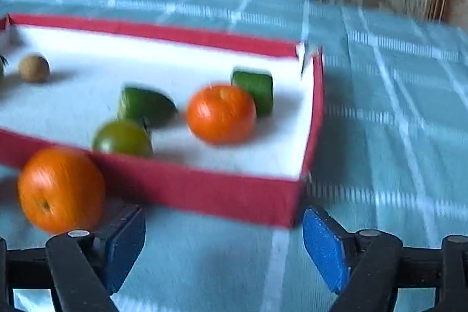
Give the 3D distance separating the green fruit at [119, 135] and the orange at [221, 114]. Reply in plain English. -> The Euclidean distance from the green fruit at [119, 135] to the orange at [221, 114] measures 2.6 inches.
Edge to edge, how wide is the orange at [221, 114]? Reply in plain English. -> Edge to edge, the orange at [221, 114] spans 1.8 inches.
Depth estimate for the green fruit at [119, 135], please. Reply in plain English. -> The depth of the green fruit at [119, 135] is 8.4 inches.
Report the depth value at the orange at [221, 114]. Reply in plain English. -> In this image, the depth of the orange at [221, 114] is roughly 9.7 inches.
